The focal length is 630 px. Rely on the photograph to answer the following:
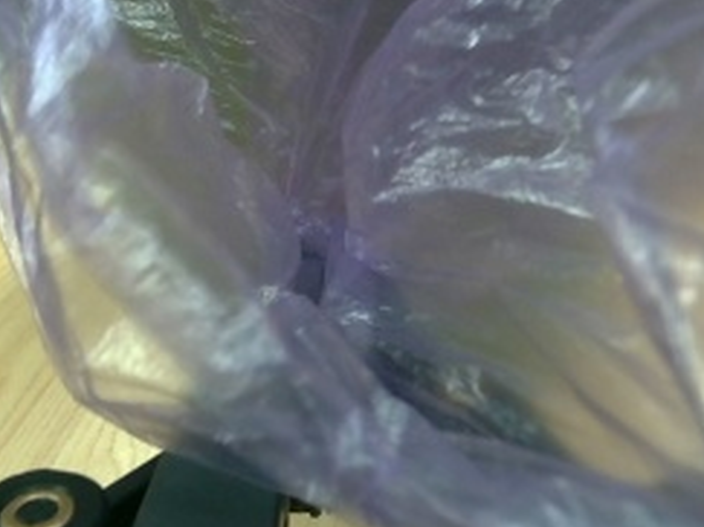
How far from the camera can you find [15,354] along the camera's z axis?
0.876 ft

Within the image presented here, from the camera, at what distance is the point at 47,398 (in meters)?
0.25

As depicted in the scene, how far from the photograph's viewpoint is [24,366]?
0.858 ft

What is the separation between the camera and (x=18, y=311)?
0.29 meters

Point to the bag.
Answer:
(462, 267)
